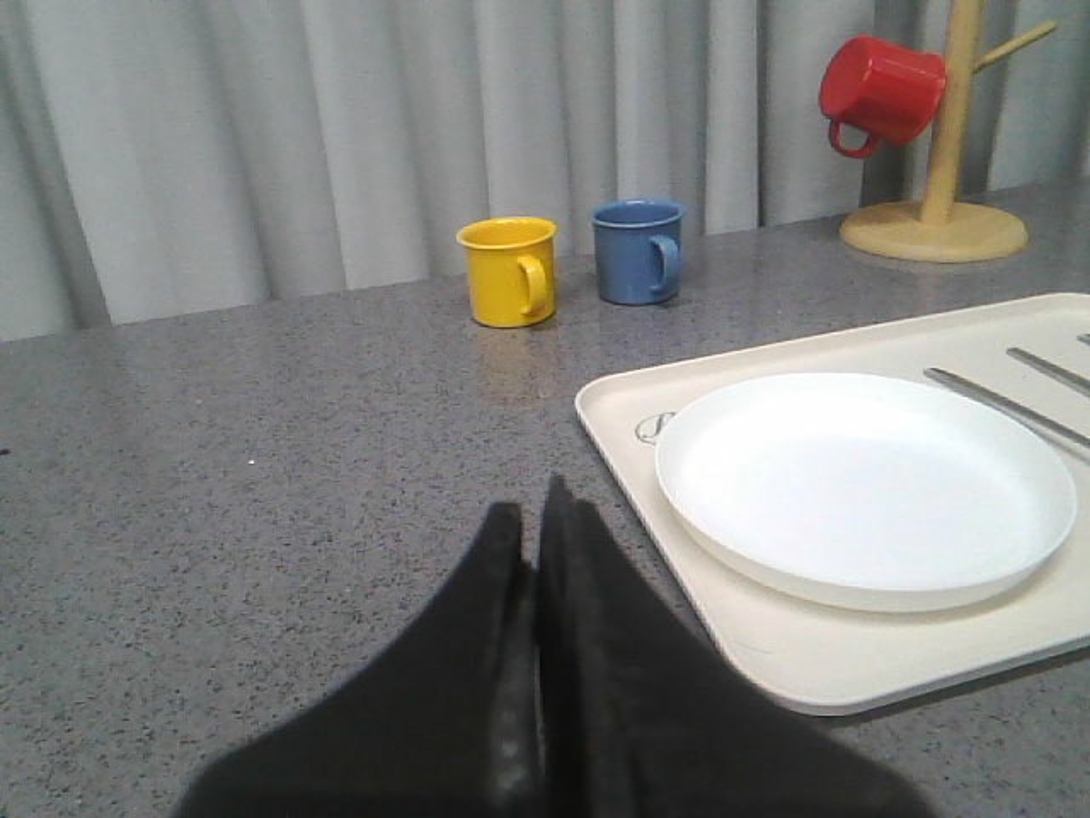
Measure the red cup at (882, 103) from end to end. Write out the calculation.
True size ≈ 9.1 cm
Edges: (821, 86), (932, 117)
Size in pixels = √((932 − 821)² + (117 − 86)²) = 115 px
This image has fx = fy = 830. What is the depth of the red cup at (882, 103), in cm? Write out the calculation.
Distance from the camera = focal length × true size ÷ size in pixels = 830 × 9.1 ÷ 115 = 65.7 cm
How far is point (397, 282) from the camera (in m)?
0.761
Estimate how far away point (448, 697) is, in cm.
6.9
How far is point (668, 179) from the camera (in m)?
0.785
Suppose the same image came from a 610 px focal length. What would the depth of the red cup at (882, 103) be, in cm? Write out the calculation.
Distance from the camera = focal length × true size ÷ size in pixels = 610 × 9.1 ÷ 115 = 48.3 cm
